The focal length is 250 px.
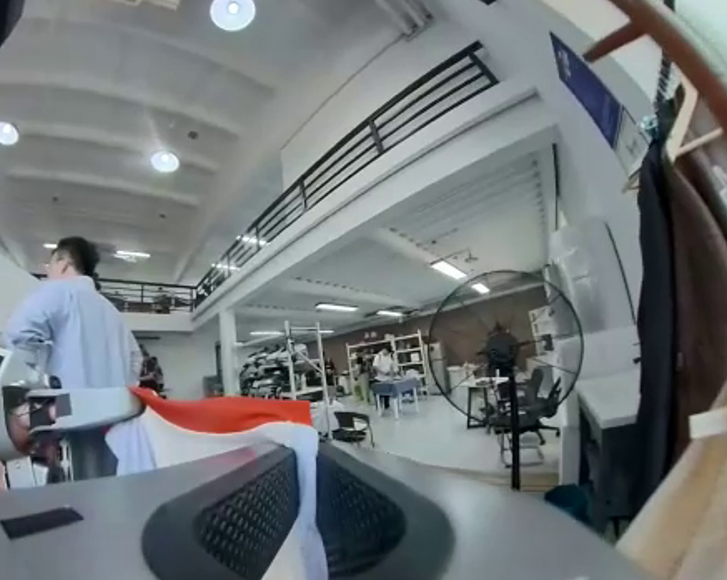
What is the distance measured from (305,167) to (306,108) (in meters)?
1.077

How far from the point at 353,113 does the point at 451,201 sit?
1.715 metres

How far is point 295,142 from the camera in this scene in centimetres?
383.8

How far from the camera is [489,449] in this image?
2.682 meters

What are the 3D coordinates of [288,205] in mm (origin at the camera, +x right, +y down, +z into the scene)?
(-1071, -1285, 3556)

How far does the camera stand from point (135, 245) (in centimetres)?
615.5

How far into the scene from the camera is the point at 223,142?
15.095 ft

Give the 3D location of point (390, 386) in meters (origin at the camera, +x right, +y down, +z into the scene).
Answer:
(0.596, 1.975, 5.018)

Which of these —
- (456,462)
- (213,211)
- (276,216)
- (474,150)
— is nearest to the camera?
(474,150)

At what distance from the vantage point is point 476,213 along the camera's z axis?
3.093 m

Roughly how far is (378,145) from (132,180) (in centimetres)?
610.1

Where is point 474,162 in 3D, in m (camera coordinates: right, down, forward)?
(0.859, -0.961, 1.807)

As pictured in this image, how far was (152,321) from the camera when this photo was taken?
486.5 centimetres

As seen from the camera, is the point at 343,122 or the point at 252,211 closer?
the point at 343,122

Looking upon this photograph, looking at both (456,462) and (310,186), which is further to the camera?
(310,186)

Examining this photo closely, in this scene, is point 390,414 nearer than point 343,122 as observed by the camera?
No

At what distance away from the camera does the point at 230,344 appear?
14.045ft

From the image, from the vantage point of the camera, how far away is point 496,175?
2.438m

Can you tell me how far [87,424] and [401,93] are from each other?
10.824ft

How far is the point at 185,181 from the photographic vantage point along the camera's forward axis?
16.855ft

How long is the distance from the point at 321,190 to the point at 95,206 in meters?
6.625

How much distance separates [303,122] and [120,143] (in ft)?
13.526

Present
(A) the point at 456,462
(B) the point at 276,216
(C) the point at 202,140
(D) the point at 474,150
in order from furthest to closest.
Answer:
(C) the point at 202,140 → (B) the point at 276,216 → (A) the point at 456,462 → (D) the point at 474,150
